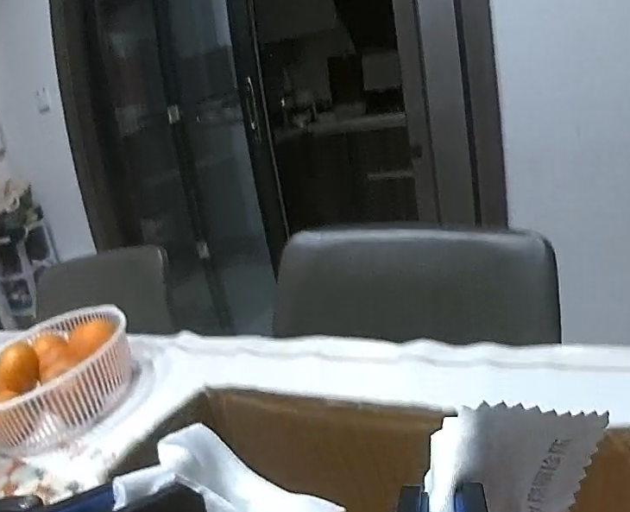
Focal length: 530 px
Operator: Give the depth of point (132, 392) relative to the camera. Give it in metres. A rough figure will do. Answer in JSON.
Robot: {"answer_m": 0.6}
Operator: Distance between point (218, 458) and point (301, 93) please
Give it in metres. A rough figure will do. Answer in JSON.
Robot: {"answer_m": 3.8}
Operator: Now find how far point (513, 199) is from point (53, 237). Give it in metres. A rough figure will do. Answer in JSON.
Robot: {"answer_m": 1.8}
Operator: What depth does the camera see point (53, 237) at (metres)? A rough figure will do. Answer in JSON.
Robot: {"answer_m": 2.1}
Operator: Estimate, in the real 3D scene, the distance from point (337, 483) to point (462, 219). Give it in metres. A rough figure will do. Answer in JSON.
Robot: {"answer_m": 1.3}
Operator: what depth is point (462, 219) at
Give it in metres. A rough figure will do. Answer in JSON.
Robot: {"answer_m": 1.5}
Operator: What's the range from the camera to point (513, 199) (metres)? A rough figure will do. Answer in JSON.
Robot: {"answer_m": 1.3}
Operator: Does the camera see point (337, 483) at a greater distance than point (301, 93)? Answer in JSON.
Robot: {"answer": false}
